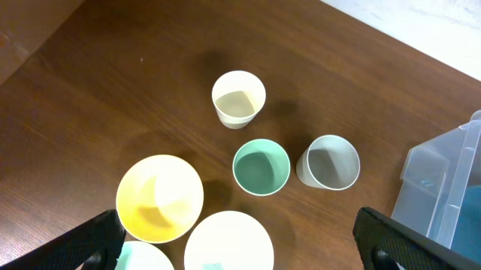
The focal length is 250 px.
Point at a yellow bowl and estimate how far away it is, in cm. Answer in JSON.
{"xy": [159, 201], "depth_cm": 38.2}
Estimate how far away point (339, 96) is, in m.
0.462
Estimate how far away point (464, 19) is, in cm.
42.7
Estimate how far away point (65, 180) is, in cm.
38.1
